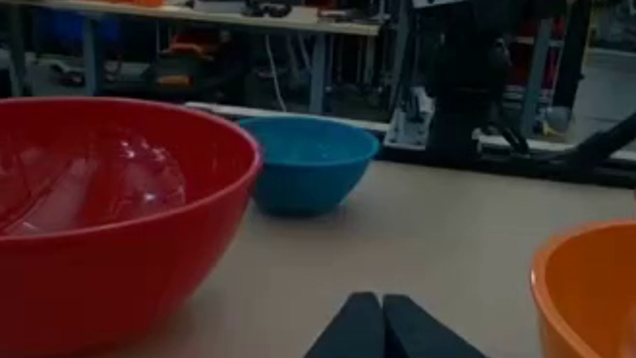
**Of point (55, 155) and point (82, 264), which one is farther from the camera?**
point (55, 155)

**From the camera, how far is point (573, 202), in cm? No need to be exact. Don't use digits.**
sixty-six centimetres

**Between point (107, 120) and point (426, 235), what's closest to the camera?**
point (107, 120)

